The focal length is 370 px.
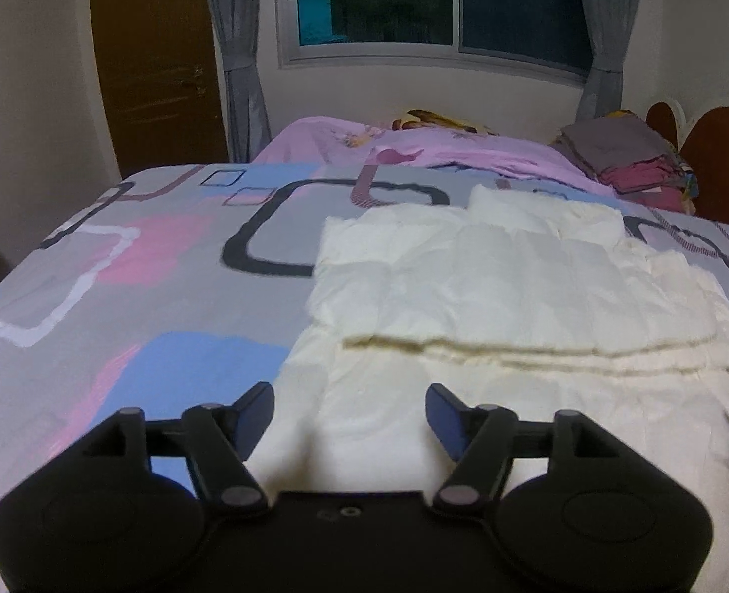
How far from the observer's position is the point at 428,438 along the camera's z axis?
21.1 centimetres

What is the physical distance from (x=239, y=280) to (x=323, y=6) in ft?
5.899

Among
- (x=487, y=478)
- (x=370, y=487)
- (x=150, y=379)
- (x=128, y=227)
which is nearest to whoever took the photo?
(x=487, y=478)

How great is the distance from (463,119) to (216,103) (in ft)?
4.255

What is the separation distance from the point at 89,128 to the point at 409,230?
2.405 metres

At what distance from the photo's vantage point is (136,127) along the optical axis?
5.785 feet

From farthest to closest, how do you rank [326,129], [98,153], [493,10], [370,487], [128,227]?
[98,153] > [493,10] > [326,129] > [128,227] > [370,487]

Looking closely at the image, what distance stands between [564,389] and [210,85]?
2059 mm

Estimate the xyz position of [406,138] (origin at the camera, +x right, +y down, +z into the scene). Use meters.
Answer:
(0.100, -0.366, 0.805)

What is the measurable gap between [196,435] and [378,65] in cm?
189.0

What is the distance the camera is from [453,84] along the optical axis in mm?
1587

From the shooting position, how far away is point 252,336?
311 millimetres

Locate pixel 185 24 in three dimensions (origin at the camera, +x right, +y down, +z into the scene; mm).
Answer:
(-918, -1434, 1382)

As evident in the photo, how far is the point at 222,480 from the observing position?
63 millimetres

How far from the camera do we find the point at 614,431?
204mm

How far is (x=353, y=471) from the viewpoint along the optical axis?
19.5 centimetres

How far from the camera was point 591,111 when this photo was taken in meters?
1.491

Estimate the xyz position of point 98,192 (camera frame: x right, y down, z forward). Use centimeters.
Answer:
(-172.7, -69.0, 189.6)

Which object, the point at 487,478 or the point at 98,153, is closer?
the point at 487,478

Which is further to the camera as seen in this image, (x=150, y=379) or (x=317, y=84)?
(x=317, y=84)

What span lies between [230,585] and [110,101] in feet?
8.330

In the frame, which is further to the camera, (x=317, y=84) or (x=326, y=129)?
(x=317, y=84)

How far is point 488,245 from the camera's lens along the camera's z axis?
34.0cm
